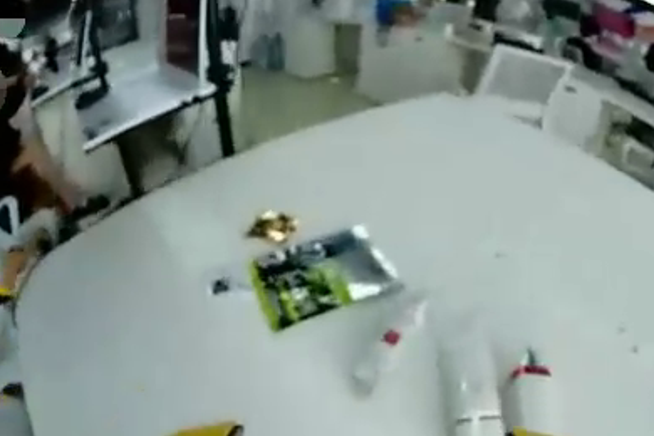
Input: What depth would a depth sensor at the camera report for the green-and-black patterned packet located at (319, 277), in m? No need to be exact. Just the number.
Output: 0.41
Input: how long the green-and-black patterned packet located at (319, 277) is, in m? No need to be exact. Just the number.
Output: 0.16
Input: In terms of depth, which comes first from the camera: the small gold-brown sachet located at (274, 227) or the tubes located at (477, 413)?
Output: tubes
